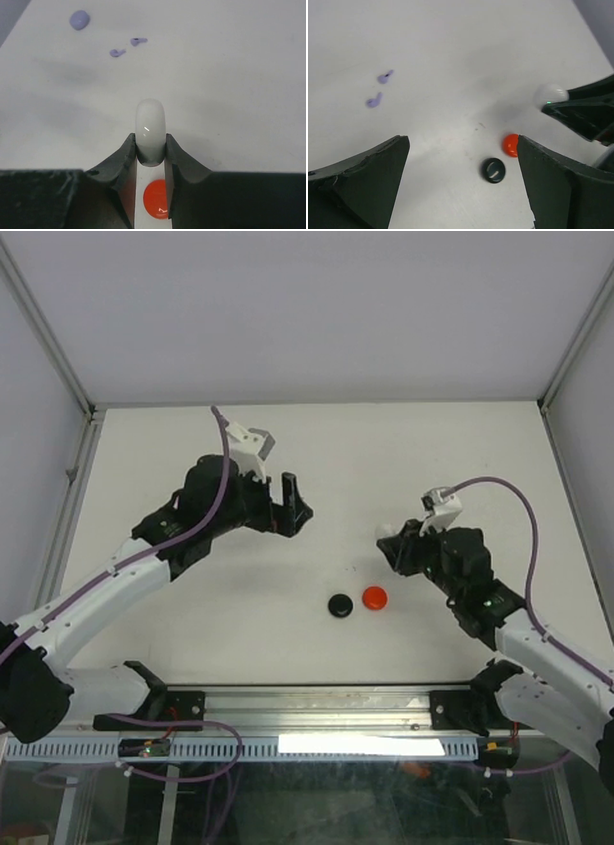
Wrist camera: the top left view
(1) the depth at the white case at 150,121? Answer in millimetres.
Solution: 124
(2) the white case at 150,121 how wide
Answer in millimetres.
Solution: 20
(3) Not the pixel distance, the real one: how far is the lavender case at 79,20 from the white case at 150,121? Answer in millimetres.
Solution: 430
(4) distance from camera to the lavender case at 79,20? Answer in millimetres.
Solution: 440
